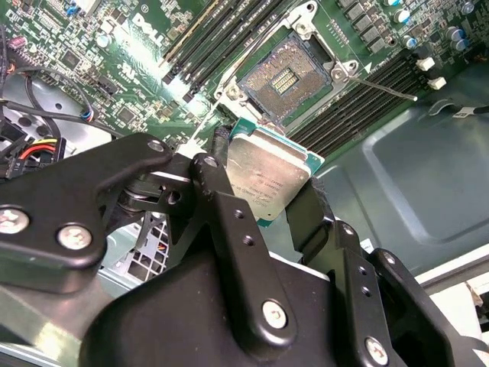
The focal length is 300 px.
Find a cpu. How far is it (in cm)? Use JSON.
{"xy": [267, 173], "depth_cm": 14.7}
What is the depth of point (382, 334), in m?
0.074
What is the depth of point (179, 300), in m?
0.065
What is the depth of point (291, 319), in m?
0.066
